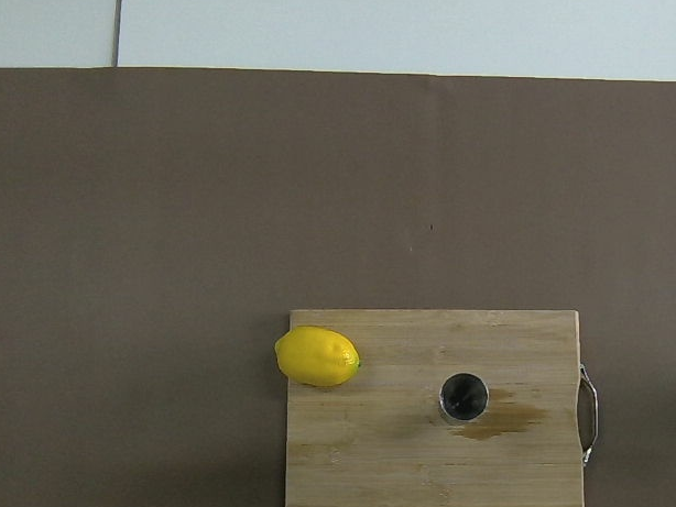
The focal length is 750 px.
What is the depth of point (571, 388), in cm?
86.1
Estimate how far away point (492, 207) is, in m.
0.908
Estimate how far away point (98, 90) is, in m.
0.925
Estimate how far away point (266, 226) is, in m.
0.902
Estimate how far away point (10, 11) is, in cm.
94.1
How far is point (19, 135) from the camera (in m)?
0.923
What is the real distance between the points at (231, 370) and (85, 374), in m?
0.166
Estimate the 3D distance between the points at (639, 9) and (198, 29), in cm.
55.3
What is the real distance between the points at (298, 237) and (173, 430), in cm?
26.8
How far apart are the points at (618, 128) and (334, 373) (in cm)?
46.5
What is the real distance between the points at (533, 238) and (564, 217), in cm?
4.8
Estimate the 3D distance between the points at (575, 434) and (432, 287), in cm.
24.0
